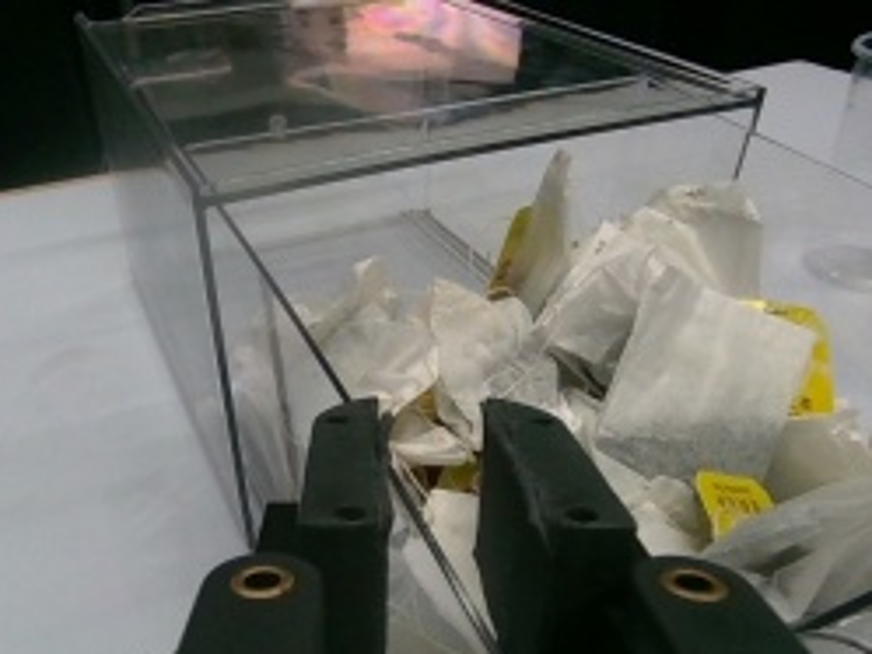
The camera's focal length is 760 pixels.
I want to know how far the yellow tag at column 730, row 494 is from the camera. Tell me briefly.
The yellow tag at column 730, row 494 sits about 16.5 cm away.
teleop here, will the tea bag at column 709, row 375 fit between the pads at 8 cm open? (Y/N)
Y
